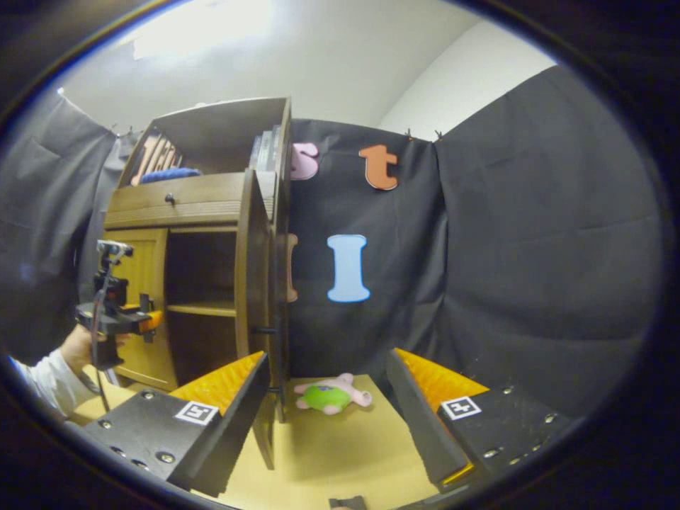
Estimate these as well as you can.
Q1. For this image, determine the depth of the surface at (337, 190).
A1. 39.1in

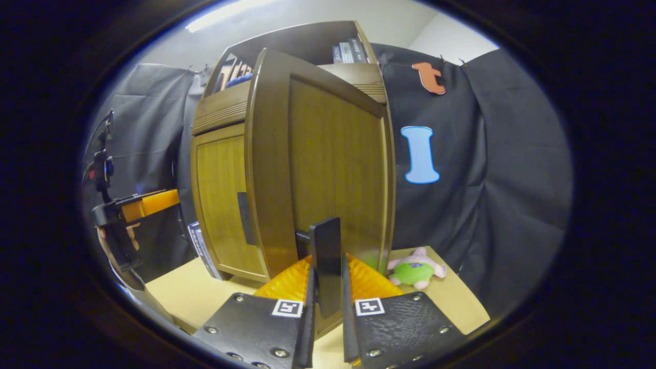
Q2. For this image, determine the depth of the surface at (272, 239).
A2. 5.8in

